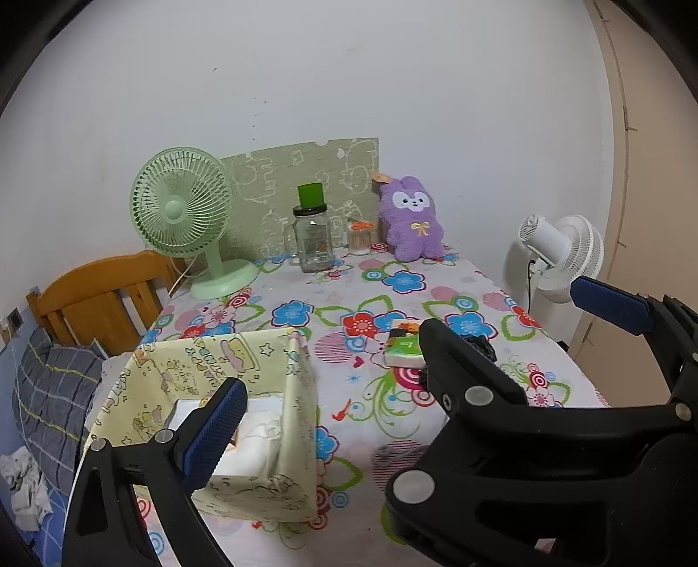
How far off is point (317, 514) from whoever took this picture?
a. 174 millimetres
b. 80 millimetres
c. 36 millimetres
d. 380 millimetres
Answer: a.
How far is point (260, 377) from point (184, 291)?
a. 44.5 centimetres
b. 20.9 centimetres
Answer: a.
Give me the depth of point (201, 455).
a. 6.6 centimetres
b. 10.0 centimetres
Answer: a.
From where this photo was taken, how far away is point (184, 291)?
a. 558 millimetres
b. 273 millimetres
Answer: a.
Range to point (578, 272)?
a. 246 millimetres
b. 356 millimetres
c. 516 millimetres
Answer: c.
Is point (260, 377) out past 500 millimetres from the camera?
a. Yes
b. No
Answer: b.
